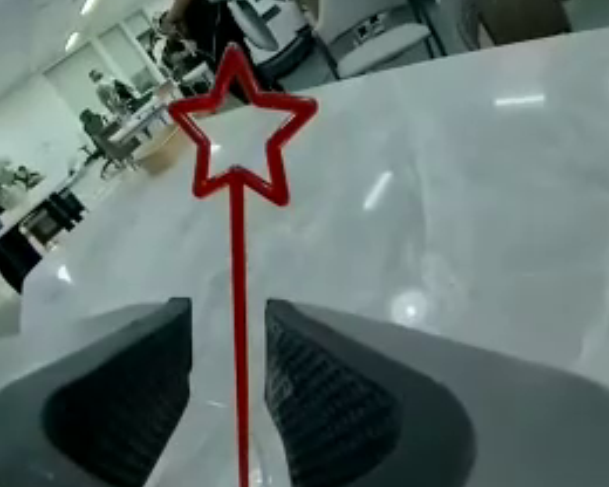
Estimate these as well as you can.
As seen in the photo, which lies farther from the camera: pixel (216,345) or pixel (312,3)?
Pixel (312,3) is further away.
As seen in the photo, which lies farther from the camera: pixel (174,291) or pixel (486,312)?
Pixel (174,291) is further away.
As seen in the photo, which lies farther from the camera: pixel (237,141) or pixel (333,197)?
Pixel (237,141) is further away.
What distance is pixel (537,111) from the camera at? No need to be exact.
Close to 12 inches.
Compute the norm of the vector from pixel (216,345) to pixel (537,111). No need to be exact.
It's about 15 inches.
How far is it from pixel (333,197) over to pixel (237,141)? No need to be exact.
The distance is about 13 inches.
